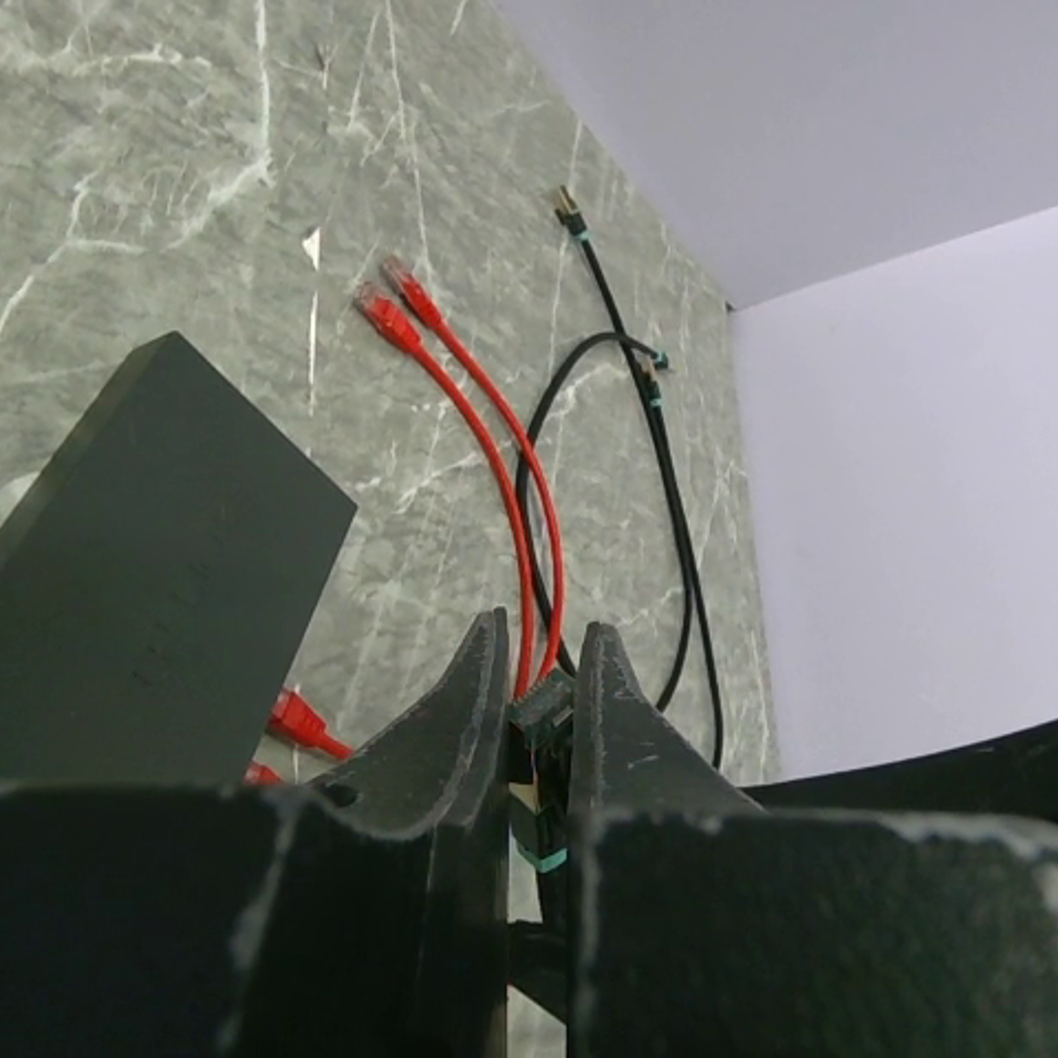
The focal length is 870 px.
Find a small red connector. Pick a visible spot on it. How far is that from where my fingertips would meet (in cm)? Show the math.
Where the fingertips would meet: pixel (557, 637), depth ≈ 14.9 cm
Small red connector: pixel (402, 276), depth ≈ 44.4 cm
Ahead = object depth - fingertip depth = 44.4 - 14.9 = 29.5 cm
Right of the fingertips ≈ -9.2 cm
Down from the fingertips ≈ -15.1 cm
Straight-line distance = sqrt(ahead^2 + right^2 + down^2) = sqrt(29.5^2 + (-9.2)^2 + (-15.1)^2) = 34.4 cm
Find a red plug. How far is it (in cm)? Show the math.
Pixel: (386, 318)
Edges: (358, 289), (419, 350)
Size in pixels = sqrt((419 - 358)^2 + (350 - 289)^2) = 86 px
Actual size ≈ 4.4 cm
Distance from the camera = focal length * actual size / size in pixels = 870 * 4.4 / 86 = 44.5 cm
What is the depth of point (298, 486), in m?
0.33
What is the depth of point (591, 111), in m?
0.72
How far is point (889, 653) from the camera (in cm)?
85.1
